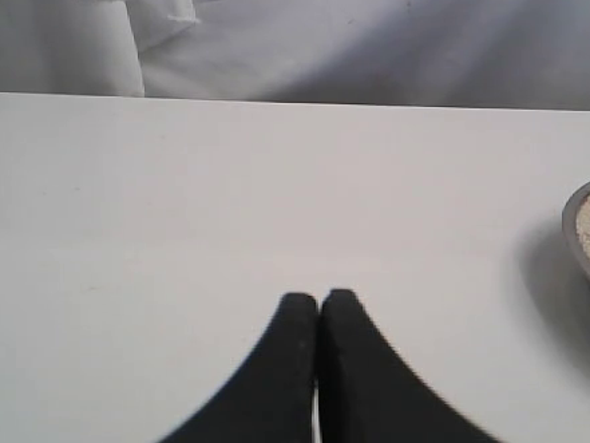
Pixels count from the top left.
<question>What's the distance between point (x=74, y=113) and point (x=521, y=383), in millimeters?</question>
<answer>Roughly 495 millimeters.</answer>
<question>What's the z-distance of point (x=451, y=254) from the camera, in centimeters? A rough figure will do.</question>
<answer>Roughly 46 centimeters.</answer>
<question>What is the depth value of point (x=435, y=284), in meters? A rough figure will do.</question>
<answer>Roughly 0.43 meters.</answer>
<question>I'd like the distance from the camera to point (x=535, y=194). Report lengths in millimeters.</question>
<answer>Roughly 528 millimeters.</answer>
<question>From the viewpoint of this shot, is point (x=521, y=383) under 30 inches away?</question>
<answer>Yep.</answer>
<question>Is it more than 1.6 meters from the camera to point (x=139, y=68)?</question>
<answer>Nope.</answer>
